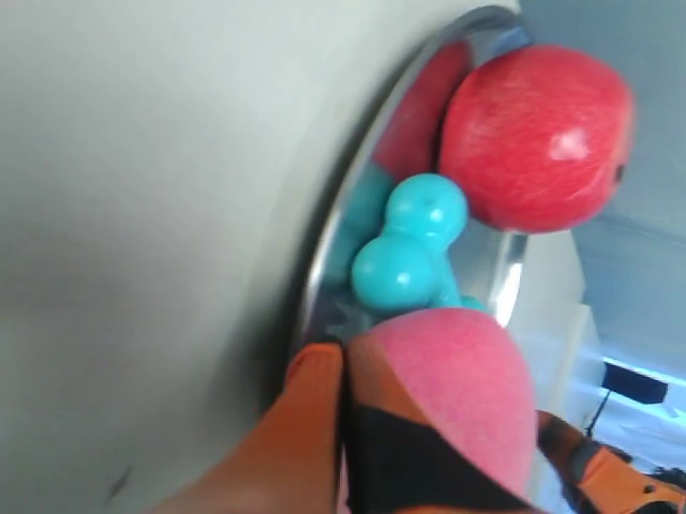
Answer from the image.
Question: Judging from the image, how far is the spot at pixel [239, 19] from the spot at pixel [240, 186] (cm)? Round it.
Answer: 4 centimeters

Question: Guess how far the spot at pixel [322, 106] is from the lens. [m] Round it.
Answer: 0.16 meters

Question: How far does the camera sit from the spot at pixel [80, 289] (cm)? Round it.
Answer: 11 centimeters

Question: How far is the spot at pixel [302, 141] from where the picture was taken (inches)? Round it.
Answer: 6 inches

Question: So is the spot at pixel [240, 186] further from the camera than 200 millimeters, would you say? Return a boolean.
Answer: False

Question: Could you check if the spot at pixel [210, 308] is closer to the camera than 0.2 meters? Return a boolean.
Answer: True

